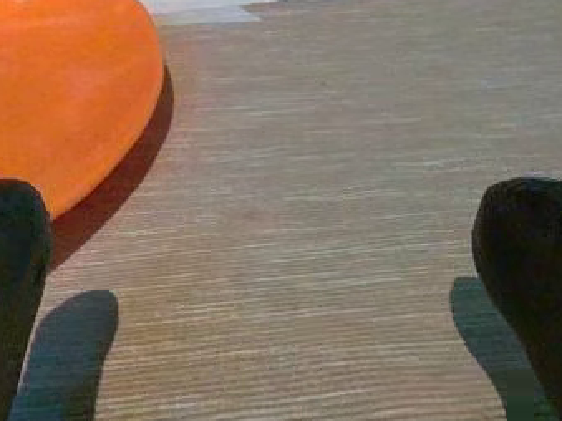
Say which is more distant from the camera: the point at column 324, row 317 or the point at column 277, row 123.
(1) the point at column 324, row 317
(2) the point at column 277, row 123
2
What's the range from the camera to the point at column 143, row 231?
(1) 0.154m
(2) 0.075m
1
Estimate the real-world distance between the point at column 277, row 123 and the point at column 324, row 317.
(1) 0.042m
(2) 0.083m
2
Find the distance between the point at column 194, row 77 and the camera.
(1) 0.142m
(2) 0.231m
2
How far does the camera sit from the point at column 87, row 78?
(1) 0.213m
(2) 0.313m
1
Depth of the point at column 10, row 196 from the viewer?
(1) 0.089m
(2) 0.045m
1
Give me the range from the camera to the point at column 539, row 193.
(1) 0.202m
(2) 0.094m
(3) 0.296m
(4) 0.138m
2
